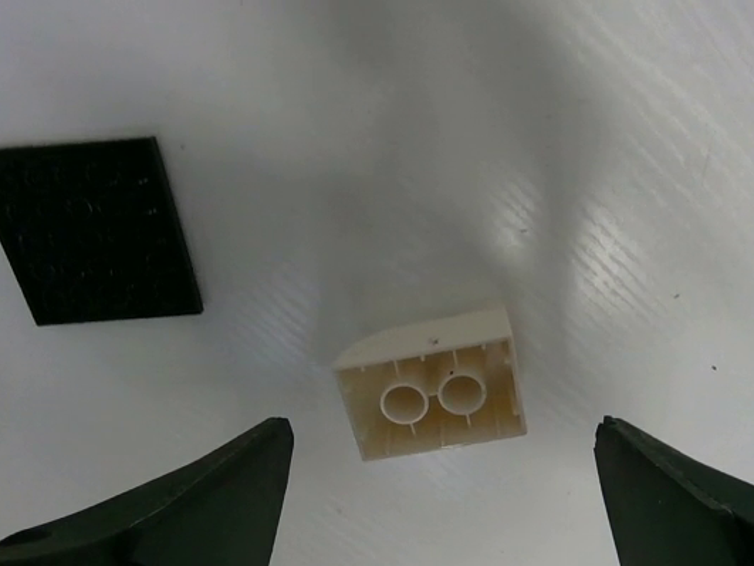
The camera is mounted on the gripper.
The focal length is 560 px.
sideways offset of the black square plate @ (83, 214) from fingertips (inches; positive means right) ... -4
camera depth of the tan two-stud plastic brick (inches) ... 6
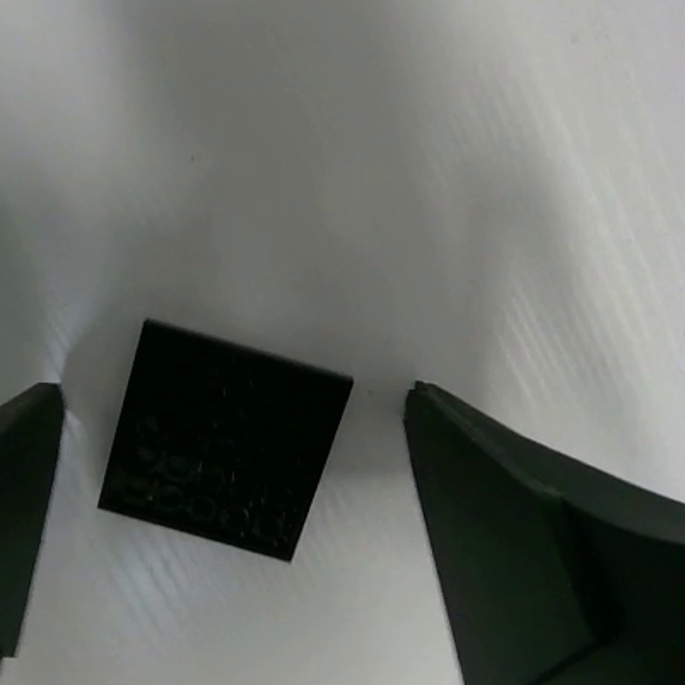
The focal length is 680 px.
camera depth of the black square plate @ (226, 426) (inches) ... 6
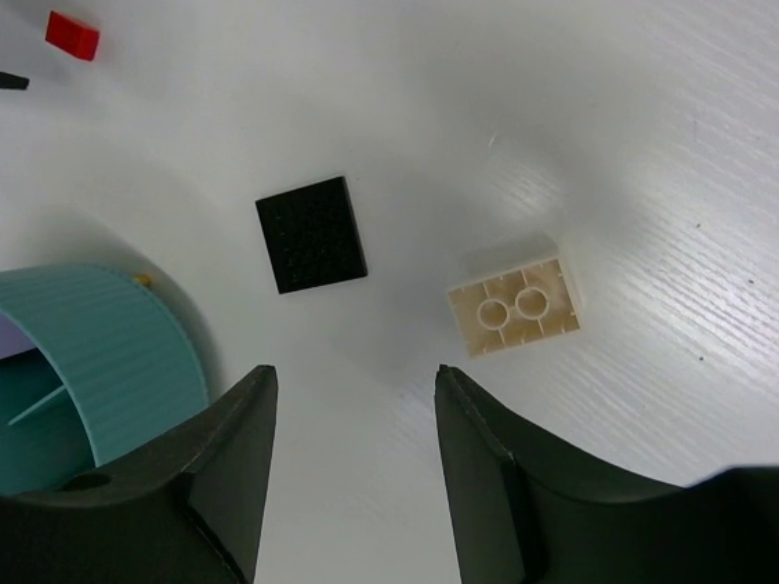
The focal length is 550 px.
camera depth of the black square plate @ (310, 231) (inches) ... 10
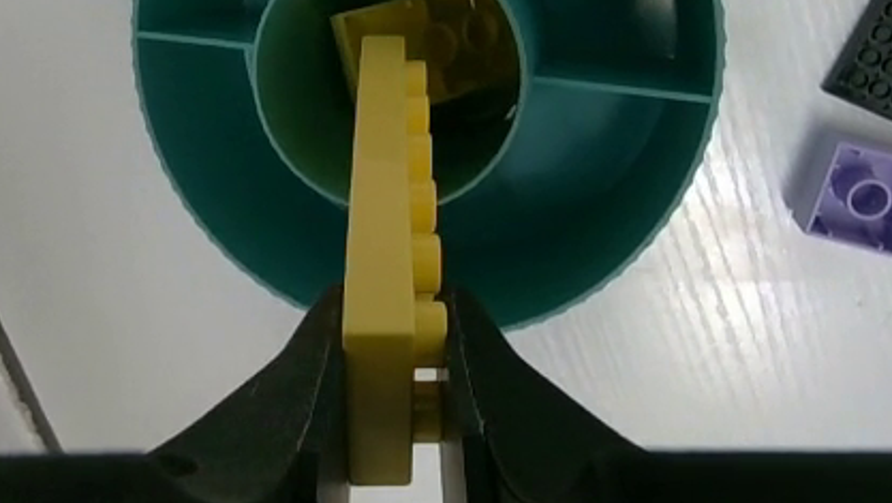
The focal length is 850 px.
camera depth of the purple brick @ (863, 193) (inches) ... 10
